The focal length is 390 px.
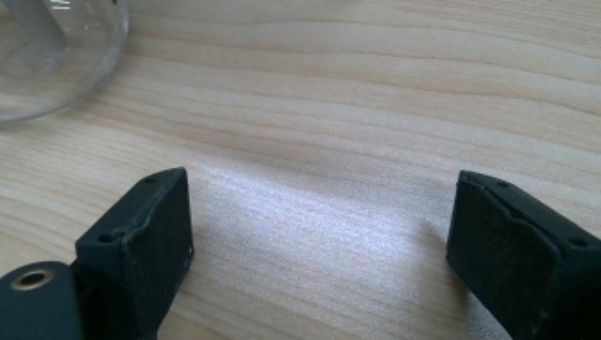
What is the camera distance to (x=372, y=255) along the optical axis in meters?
0.105

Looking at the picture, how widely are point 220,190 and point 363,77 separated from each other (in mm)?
63

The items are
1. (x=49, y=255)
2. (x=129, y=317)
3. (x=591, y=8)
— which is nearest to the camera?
(x=129, y=317)

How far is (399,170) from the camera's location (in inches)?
4.64

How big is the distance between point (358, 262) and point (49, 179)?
93 mm

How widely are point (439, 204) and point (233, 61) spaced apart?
84 mm

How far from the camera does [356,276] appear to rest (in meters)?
0.101

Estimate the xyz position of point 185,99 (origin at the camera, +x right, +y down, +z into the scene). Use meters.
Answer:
(-0.038, -0.023, 0.129)

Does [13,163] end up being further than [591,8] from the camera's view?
No

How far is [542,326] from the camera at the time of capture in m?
0.064

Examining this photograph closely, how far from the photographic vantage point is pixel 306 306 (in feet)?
0.318

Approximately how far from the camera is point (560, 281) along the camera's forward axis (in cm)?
6.1

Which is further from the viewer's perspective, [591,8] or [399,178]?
[591,8]

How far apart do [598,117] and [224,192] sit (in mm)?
124

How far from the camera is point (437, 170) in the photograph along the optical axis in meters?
0.118

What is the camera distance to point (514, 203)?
7.4cm

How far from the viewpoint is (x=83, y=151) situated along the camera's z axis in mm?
117

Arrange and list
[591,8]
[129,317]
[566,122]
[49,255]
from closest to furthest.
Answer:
[129,317] < [49,255] < [566,122] < [591,8]

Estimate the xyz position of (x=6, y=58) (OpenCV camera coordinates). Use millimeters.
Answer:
(-105, -40, 135)

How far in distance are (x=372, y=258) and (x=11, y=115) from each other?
0.122m

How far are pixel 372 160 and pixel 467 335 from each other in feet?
0.176

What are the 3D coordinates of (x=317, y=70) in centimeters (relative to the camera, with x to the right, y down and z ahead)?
(0.6, -3.4, 13.7)

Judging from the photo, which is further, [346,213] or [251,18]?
[251,18]
